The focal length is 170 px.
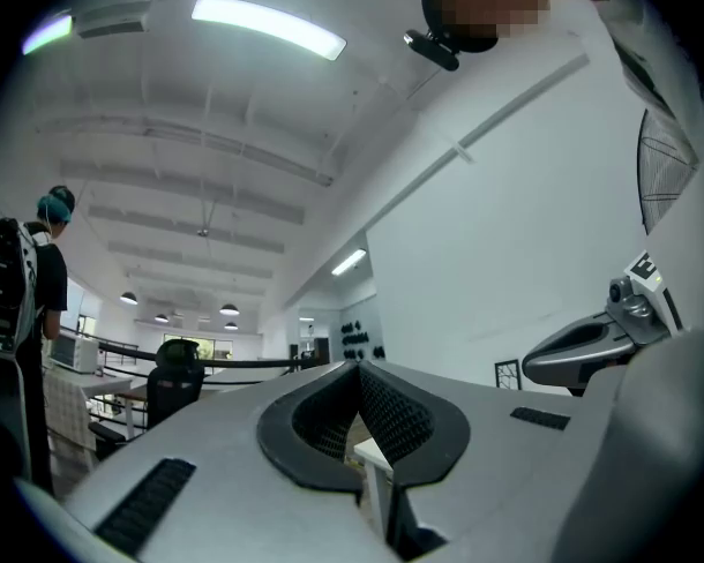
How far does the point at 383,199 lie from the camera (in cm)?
137.3

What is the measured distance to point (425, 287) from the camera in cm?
103.4

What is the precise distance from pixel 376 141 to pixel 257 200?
2.24 m

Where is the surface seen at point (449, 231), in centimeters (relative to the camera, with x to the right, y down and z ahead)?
(57.9, -29.6, 93.1)

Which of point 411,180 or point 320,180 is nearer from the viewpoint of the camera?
point 411,180

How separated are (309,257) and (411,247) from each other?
71.01 inches

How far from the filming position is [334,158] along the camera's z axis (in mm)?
2070

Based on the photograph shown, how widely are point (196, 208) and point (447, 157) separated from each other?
11.971 ft

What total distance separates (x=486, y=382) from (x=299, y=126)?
284.0 cm

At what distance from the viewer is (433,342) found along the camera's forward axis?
0.93m

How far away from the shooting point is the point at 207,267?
3.55m

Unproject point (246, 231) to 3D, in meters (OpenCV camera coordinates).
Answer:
(-2.202, -1.037, 3.228)

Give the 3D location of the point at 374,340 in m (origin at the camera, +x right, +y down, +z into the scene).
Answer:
(0.499, 1.328, 3.761)

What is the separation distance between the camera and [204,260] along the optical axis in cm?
353.3

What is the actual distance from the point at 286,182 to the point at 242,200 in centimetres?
86.5

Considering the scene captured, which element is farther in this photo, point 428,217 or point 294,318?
point 294,318

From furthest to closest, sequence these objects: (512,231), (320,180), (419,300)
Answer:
(320,180) → (419,300) → (512,231)

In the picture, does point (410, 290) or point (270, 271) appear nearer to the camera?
point (410, 290)

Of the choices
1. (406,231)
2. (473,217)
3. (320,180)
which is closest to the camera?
(473,217)

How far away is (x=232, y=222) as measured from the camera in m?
2.88

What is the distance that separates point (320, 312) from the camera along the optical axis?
480.6 cm

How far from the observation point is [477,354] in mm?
716

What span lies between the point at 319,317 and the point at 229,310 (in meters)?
2.49
